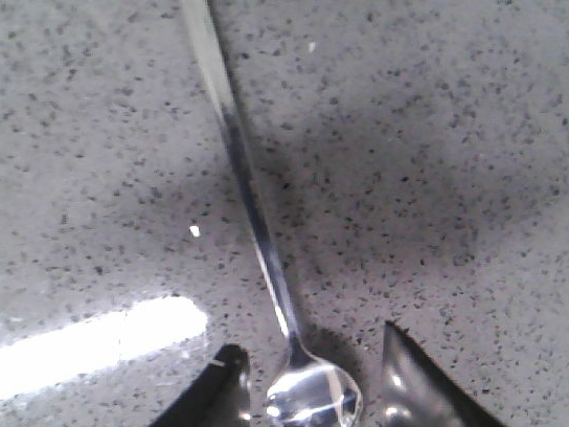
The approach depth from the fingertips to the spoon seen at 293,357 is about sixty-seven millimetres.
